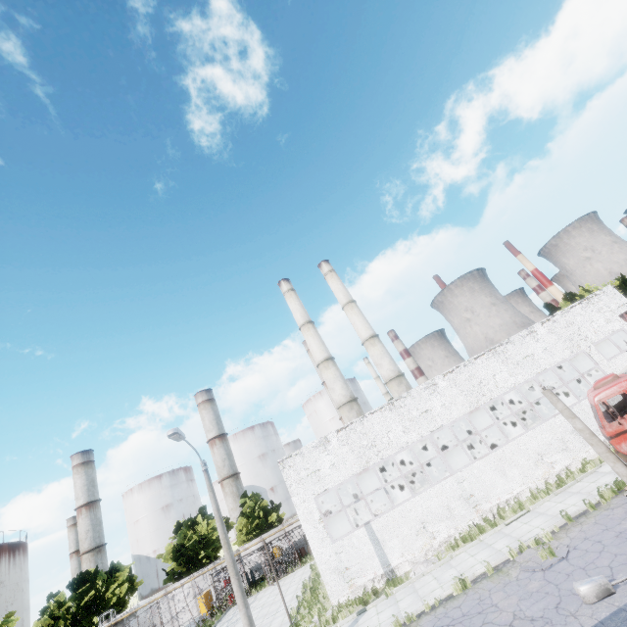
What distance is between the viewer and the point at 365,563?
55.8 ft

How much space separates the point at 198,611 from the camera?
1341 inches

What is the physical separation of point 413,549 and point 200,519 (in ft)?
112

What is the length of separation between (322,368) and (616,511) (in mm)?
31554

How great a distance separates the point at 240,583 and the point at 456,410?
14.8 m

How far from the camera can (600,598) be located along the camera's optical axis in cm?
841

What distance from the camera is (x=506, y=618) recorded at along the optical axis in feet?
31.5

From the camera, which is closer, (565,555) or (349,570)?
(565,555)

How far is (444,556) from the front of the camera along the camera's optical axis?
1602cm

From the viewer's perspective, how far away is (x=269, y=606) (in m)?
23.4

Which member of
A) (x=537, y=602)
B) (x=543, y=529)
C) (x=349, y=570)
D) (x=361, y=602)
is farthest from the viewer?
(x=349, y=570)

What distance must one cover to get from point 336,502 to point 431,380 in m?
21.4

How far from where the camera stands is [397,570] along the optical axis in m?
16.8

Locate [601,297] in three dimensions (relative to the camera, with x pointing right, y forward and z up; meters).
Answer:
(20.39, 22.23, 1.15)

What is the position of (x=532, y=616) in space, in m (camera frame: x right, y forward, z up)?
(6.37, 9.12, -8.83)

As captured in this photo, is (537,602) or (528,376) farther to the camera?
(528,376)

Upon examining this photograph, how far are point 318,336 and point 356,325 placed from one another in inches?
215

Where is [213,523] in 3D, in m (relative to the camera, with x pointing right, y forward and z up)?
(-13.02, 40.66, -27.25)

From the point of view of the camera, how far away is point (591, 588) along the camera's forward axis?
8531 mm

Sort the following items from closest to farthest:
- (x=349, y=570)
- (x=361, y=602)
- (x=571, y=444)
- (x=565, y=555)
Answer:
1. (x=565, y=555)
2. (x=361, y=602)
3. (x=349, y=570)
4. (x=571, y=444)

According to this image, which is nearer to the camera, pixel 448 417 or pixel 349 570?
pixel 349 570

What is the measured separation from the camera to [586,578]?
31.0ft

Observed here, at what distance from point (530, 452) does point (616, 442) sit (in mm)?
7222
